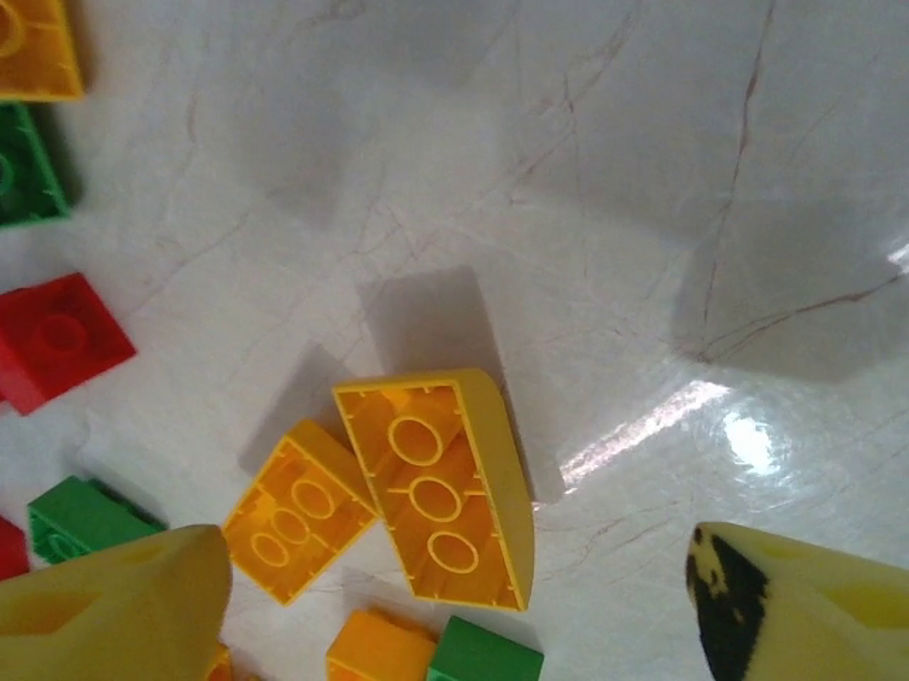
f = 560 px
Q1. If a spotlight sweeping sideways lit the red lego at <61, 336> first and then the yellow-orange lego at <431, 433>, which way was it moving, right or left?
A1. right

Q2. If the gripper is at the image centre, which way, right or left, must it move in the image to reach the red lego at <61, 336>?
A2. left

